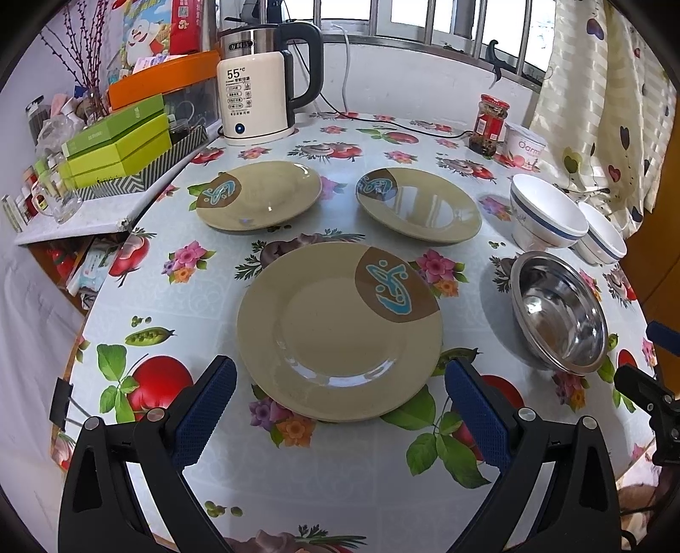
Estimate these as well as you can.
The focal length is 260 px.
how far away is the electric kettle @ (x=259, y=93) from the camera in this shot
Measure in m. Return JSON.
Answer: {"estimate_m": 0.35}
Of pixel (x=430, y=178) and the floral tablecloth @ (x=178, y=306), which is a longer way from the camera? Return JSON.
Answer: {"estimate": "pixel (x=430, y=178)"}
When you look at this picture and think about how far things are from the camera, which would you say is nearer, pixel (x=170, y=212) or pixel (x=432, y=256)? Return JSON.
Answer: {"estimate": "pixel (x=432, y=256)"}
